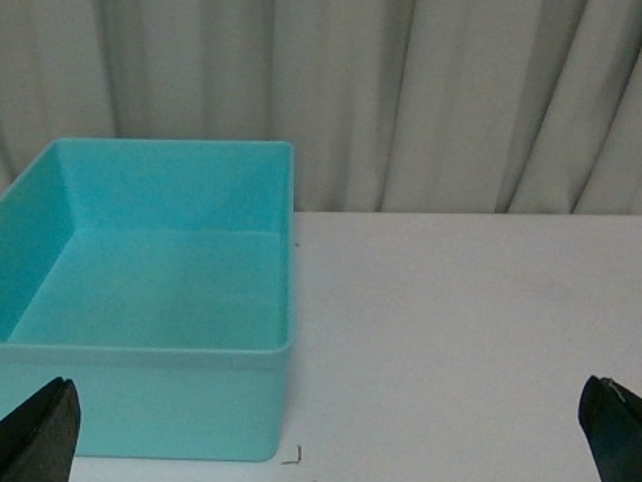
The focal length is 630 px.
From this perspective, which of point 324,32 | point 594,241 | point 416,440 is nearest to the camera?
point 416,440

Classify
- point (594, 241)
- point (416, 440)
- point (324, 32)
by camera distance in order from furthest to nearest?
point (594, 241), point (324, 32), point (416, 440)

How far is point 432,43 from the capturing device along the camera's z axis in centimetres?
58.7

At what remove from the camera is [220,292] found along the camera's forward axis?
1.856ft

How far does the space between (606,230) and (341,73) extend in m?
0.371

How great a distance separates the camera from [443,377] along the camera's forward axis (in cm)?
48.6

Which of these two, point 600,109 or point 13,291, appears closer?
point 13,291

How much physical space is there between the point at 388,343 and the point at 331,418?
0.336 ft

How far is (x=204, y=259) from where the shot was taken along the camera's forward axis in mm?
618

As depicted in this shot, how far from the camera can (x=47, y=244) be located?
0.573 metres

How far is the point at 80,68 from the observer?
1.853 ft

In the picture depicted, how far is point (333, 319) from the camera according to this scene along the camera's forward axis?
54.9 centimetres

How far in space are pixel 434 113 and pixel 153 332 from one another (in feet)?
1.112

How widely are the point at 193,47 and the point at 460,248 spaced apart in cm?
34.6

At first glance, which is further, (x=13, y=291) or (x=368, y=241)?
(x=368, y=241)

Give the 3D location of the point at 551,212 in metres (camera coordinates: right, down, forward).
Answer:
(0.246, -0.030, 0.697)

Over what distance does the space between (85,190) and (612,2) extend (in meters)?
0.523

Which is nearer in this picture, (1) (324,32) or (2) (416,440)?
(2) (416,440)

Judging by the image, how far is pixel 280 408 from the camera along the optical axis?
1.231 feet

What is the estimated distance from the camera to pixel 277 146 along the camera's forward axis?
0.597 meters

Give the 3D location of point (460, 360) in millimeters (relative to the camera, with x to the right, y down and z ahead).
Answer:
(110, 95, 508)

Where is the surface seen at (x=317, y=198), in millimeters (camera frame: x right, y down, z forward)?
(-4, -44, 655)

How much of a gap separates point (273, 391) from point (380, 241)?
0.359 m
